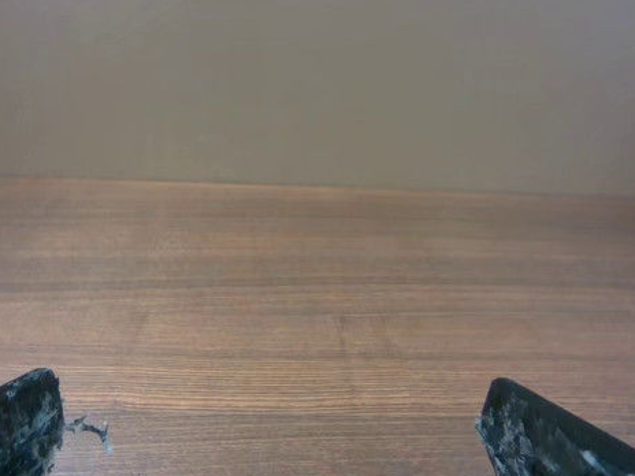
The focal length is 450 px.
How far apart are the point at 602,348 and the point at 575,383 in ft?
0.204

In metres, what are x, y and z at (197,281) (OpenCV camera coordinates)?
(-0.113, 0.040, 0.408)

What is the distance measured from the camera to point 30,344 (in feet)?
1.038

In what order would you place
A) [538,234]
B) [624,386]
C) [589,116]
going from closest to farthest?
[624,386] < [538,234] < [589,116]

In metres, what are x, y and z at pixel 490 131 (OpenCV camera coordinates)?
(0.232, -0.143, 0.621)

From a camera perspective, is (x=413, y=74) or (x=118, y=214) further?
(x=413, y=74)

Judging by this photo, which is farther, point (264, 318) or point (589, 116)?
point (589, 116)

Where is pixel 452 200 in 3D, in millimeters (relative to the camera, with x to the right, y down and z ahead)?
(183, -52, 629)

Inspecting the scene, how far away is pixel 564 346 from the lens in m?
0.385

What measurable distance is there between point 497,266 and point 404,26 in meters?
0.299

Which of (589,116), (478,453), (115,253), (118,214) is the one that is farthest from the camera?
(589,116)

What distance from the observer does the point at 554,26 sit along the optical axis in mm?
559

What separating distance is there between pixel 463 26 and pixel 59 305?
534 millimetres

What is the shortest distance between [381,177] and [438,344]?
0.319 meters

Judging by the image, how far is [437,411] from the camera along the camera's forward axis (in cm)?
31.0

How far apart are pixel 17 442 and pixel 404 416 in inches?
10.50

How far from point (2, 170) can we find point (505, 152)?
695 mm

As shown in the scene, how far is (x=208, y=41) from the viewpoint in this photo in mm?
520

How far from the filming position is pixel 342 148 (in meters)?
0.610

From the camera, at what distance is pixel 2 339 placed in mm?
316

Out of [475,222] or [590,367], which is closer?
[590,367]

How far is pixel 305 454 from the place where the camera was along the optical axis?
26.9 cm

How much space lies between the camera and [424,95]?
23.01 inches
